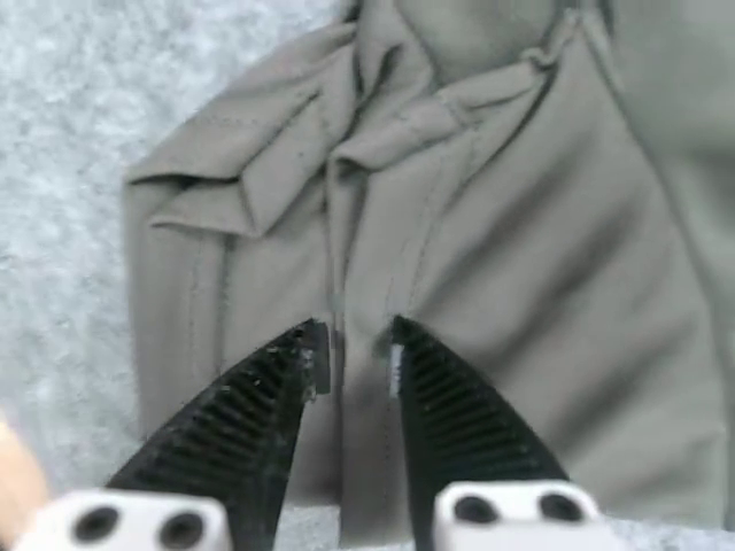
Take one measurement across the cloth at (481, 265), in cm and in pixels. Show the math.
Real size: about 12.5 cm
Endpoints: (131, 284), (689, 255)
Size in the image = sqrt((689 - 131)^2 + (284 - 255)^2) = 559 px
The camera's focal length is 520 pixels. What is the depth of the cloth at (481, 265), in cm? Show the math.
Distance = focal length * real size / size in the image = 520 * 12.5 / 559 = 11.6 cm
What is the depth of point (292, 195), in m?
0.104
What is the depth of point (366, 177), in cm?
10.5
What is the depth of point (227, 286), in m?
0.113
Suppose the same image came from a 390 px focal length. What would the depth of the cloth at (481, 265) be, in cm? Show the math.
Distance = focal length * real size / size in the image = 390 * 12.5 / 559 = 8.7 cm
